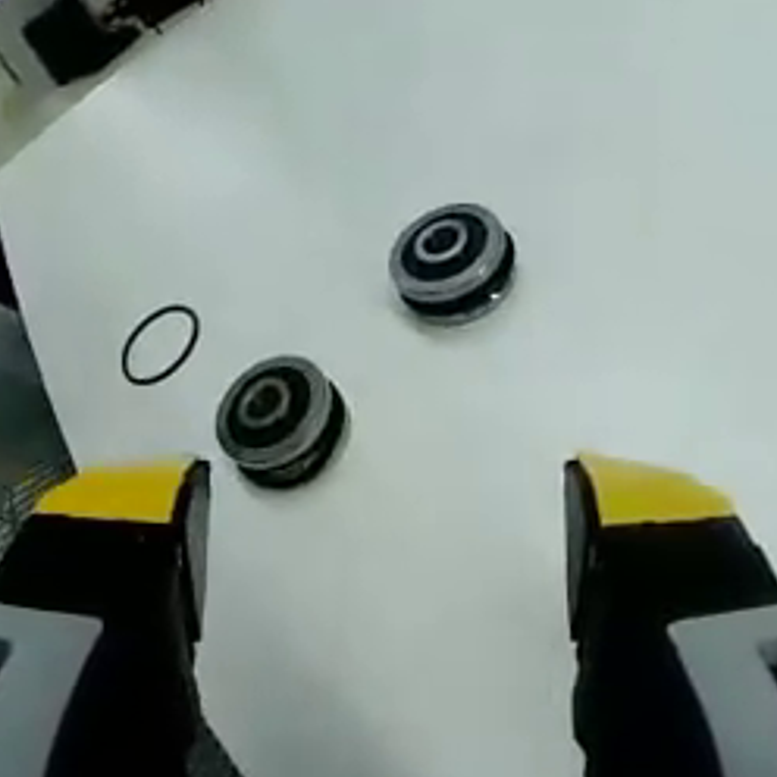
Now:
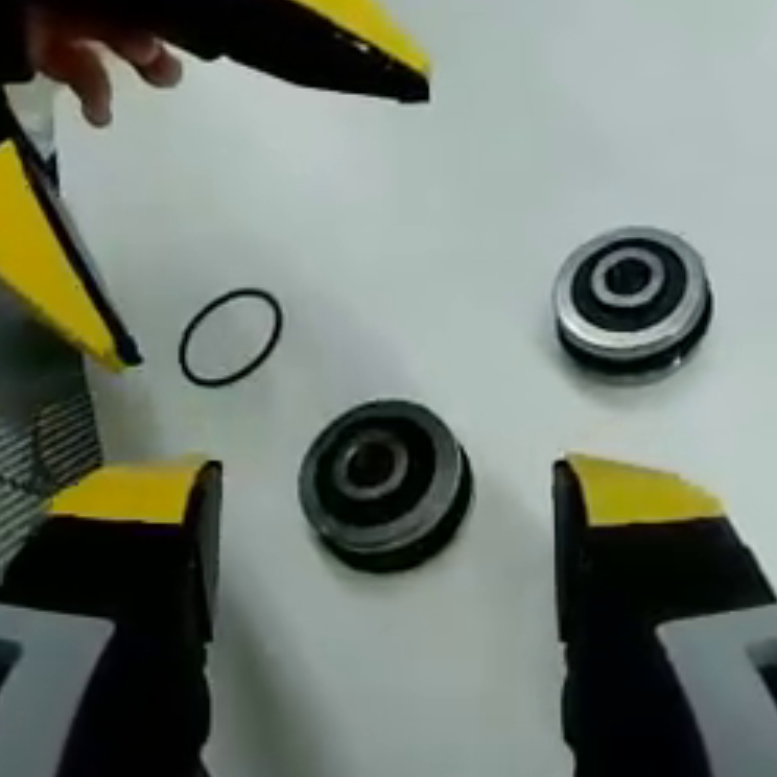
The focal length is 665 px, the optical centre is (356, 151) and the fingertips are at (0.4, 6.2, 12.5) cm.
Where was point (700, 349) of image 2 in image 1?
[515, 291]
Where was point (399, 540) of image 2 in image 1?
[289, 453]
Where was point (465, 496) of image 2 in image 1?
[339, 415]
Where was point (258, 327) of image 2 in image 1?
[180, 333]
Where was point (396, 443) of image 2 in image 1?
[281, 384]
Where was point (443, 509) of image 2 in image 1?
[320, 425]
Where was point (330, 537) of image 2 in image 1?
[239, 462]
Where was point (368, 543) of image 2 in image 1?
[265, 459]
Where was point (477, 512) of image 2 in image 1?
[353, 427]
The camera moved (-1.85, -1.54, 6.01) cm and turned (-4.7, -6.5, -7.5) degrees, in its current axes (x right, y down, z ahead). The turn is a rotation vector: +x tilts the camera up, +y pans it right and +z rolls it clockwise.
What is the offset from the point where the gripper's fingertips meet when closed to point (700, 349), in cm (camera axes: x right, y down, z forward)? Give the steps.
Match in image 1: (515, 291)
Lens distortion: too large to triangulate
Depth ≈ 15.5 cm
Right of the camera ≈ 9.2 cm
Down from the camera ≈ 5.3 cm
From the fingertips = (right, down, depth) − fingertips = (9.2, 5.3, 15.5) − (0.4, 6.2, 12.5) = (8.8, -0.9, 3.0) cm
Between the fingers? no
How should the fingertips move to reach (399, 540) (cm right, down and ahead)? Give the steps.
Match in image 1: (289, 453)
Lens distortion: too large to triangulate
Depth ≈ 13.3 cm
Right of the camera ≈ 1.0 cm
Down from the camera ≈ 8.9 cm
From the fingertips = (right, down, depth) − fingertips = (1.0, 8.9, 13.3) − (0.4, 6.2, 12.5) = (0.6, 2.7, 0.8) cm
Between the fingers? no
